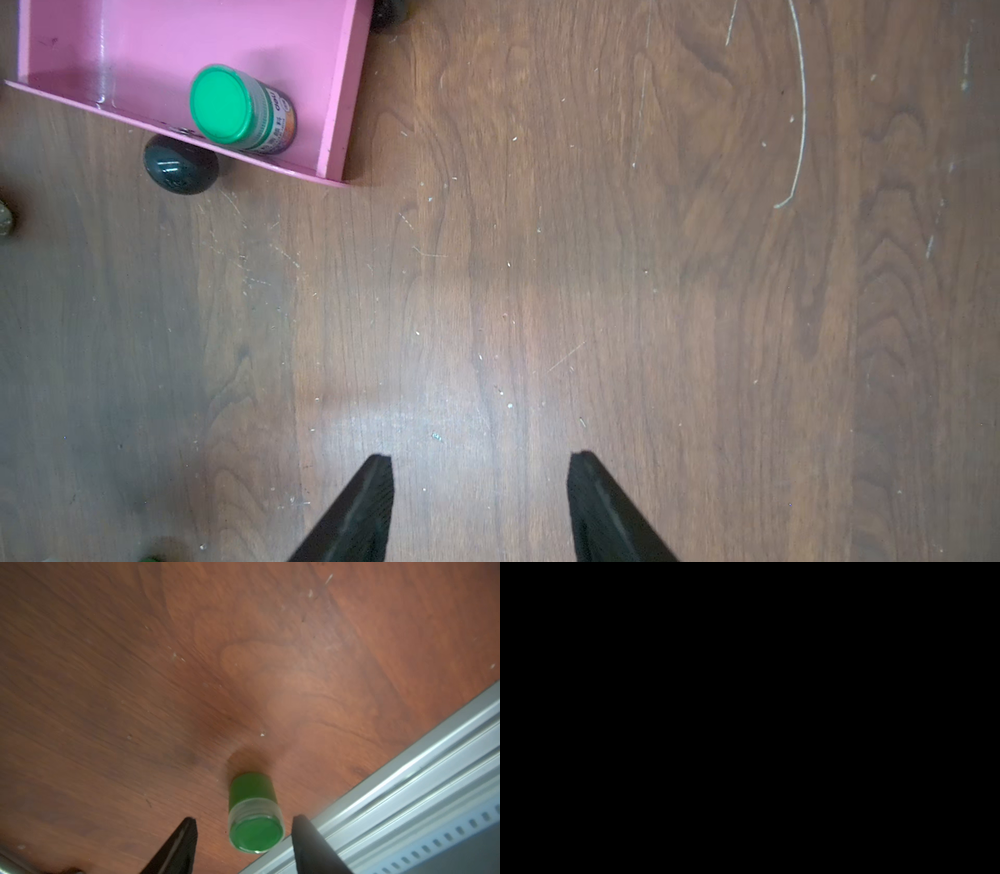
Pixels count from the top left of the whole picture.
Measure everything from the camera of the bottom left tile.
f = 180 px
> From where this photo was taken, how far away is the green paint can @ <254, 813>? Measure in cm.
10.0 cm
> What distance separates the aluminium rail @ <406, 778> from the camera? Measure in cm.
13.9 cm
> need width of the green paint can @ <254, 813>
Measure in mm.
32 mm
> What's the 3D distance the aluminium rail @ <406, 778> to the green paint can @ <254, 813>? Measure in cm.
12.9 cm
